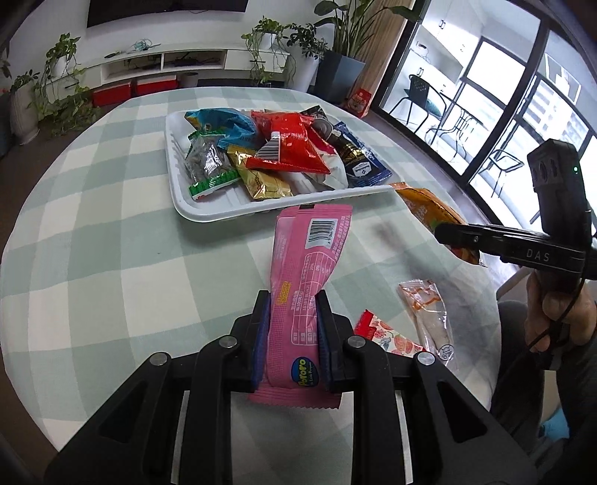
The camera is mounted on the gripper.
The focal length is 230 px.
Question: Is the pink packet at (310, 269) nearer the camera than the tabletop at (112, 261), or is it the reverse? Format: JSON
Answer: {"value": "pink packet"}

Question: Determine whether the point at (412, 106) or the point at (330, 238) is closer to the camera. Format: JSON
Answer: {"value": "point at (330, 238)"}

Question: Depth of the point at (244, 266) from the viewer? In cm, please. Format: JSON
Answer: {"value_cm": 19.3}

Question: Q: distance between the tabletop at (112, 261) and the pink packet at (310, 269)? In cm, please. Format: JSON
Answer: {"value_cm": 16.9}

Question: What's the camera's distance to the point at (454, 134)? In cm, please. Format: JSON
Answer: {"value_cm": 266.5}

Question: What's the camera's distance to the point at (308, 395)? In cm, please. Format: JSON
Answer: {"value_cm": 7.9}

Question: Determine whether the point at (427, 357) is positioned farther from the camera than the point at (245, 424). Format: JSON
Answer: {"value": false}

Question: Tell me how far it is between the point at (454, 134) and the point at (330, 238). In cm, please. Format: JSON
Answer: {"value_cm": 394.3}

